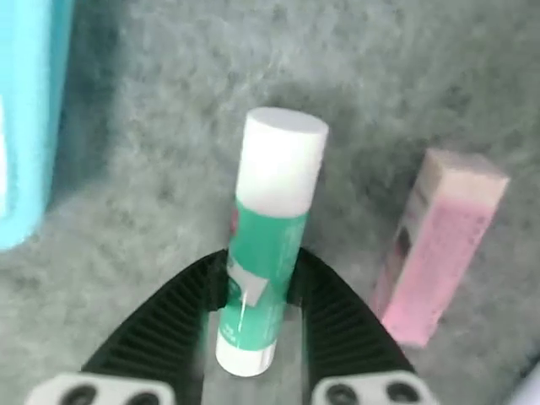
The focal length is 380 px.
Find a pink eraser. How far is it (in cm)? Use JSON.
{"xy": [458, 190], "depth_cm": 9.6}
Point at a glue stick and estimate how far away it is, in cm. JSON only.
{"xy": [283, 143], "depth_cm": 8.6}
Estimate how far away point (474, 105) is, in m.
0.102
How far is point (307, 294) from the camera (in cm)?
10.8
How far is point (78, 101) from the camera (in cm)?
10.7
